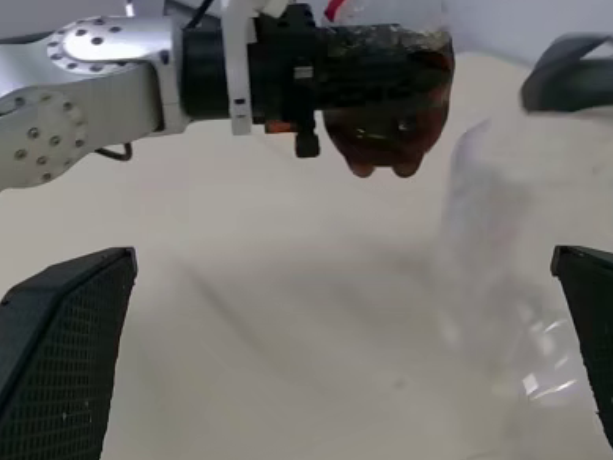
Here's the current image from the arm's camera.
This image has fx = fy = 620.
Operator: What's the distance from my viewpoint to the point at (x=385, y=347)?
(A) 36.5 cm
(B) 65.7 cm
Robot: A
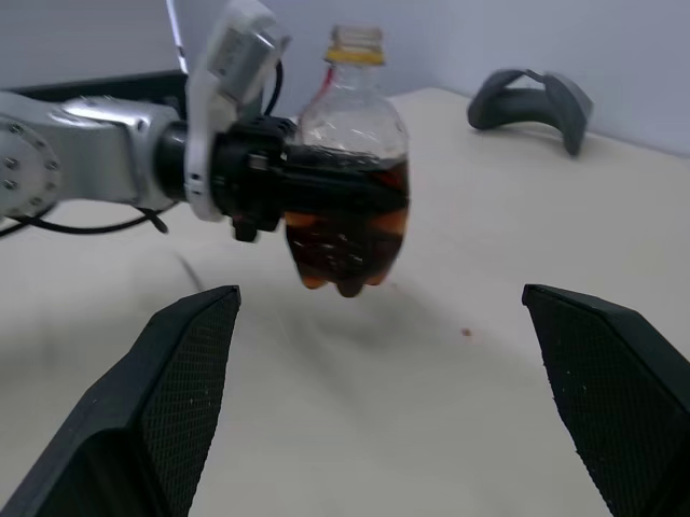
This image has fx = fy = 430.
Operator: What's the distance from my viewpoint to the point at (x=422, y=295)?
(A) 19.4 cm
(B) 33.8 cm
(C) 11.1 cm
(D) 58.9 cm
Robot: B
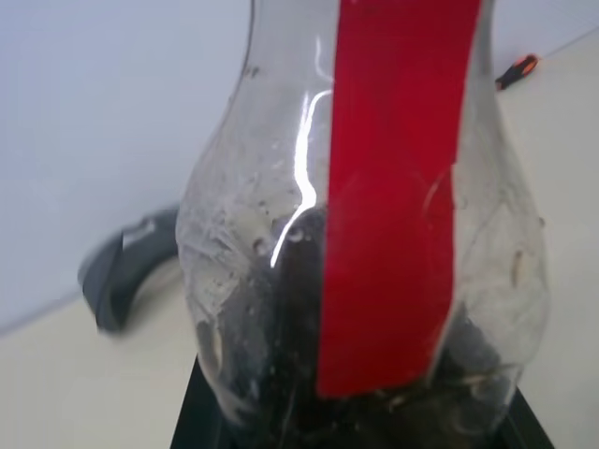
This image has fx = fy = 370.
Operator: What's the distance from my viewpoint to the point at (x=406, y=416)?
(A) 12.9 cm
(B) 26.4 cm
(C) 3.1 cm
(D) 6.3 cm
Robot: D
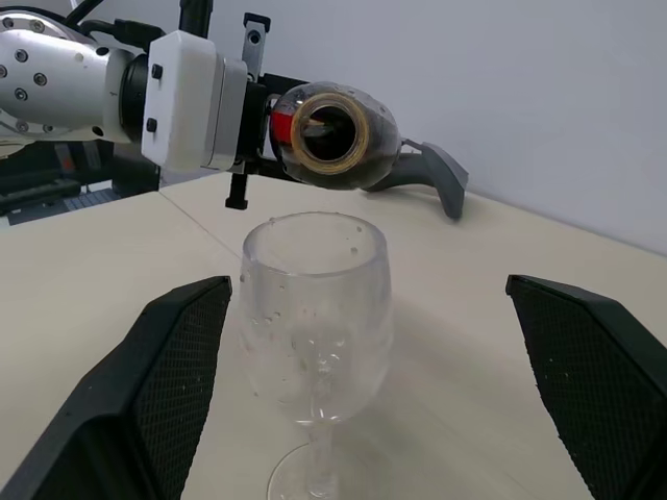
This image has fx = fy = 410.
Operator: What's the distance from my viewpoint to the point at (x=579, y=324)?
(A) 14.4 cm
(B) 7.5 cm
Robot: B
